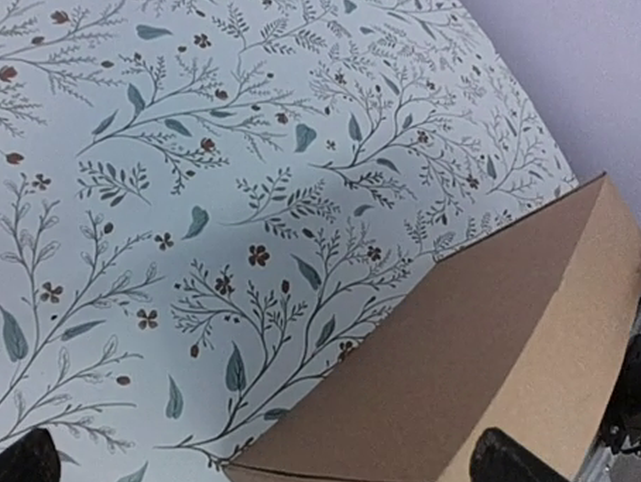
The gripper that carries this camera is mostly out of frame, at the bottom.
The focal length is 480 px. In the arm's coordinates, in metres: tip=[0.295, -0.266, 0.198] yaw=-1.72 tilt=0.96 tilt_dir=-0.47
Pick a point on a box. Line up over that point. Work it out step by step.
Box: pixel (508, 339)
Where the gripper would land: (122, 440)
Error right in the picture ≈ 0.124 m
Error up in the picture ≈ 0.040 m
Picture right, in the arm's axes = (cos(yaw), sin(yaw)) = (cos(-1.72), sin(-1.72)) = (-0.149, -0.989)
Picture up, in the arm's axes = (-sin(yaw), cos(yaw)) = (0.989, -0.149)
Move = error right × picture right + error up × picture up = 0.124 × (-0.149, -0.989) + 0.040 × (0.989, -0.149) = (0.021, -0.129) m
Target = tip + move = (0.295, -0.266) + (0.021, -0.129) = (0.316, -0.395) m
Distance to move = √(0.021² + (-0.129)²) = 0.131 m
Lined up before moving (within 0.02 m)? 0.131 ≥ 0.02, so no
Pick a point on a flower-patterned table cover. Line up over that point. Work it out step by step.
Flower-patterned table cover: pixel (147, 151)
Where the gripper would land: (122, 440)
Error right in the picture ≈ -0.004 m
Error up in the picture ≈ 0.199 m
Picture right, in the arm's axes = (cos(yaw), sin(yaw)) = (cos(-1.72), sin(-1.72)) = (-0.149, -0.989)
Picture up, in the arm's axes = (-sin(yaw), cos(yaw)) = (0.989, -0.149)
Move = error right × picture right + error up × picture up = -0.004 × (-0.149, -0.989) + 0.199 × (0.989, -0.149) = (0.197, -0.026) m
Target = tip + move = (0.295, -0.266) + (0.197, -0.026) = (0.492, -0.292) m
Distance to move = √(0.197² + (-0.026)²) = 0.199 m
Lined up before moving (within 0.02 m)? 0.199 ≥ 0.02, so no
